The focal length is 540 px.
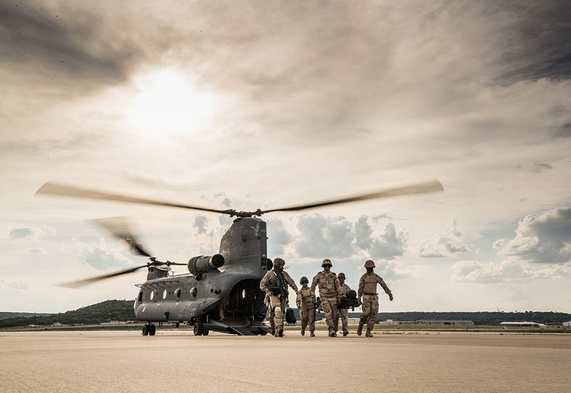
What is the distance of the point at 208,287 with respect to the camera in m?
22.1

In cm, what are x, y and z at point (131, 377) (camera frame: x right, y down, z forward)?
(-155, 182, 540)

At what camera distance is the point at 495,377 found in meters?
5.16

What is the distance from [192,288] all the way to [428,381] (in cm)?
1908

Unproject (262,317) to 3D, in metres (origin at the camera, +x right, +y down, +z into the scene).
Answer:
(-0.98, 5.04, 22.31)

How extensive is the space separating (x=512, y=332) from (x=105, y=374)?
2278cm

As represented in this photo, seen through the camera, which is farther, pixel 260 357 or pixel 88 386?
pixel 260 357

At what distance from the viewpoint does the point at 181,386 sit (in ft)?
15.4

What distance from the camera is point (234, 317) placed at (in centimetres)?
2219

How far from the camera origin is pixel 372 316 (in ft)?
55.2

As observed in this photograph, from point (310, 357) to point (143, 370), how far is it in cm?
254

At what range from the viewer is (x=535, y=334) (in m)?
19.3

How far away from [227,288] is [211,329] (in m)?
1.95

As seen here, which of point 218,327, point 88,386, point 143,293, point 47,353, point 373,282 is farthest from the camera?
point 143,293

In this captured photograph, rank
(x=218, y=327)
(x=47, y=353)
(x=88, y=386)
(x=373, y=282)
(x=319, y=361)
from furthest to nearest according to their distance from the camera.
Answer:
(x=218, y=327) → (x=373, y=282) → (x=47, y=353) → (x=319, y=361) → (x=88, y=386)

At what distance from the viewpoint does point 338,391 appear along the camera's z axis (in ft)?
14.1

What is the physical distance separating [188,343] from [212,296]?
8.68m

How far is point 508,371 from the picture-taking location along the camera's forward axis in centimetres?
575

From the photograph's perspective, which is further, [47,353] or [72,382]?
[47,353]

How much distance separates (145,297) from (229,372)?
23082 millimetres

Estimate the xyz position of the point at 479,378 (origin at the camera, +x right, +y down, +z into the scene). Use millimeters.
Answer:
(1840, 1730, 5102)

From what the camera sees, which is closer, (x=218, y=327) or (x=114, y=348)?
(x=114, y=348)

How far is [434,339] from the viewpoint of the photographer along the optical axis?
1355 cm
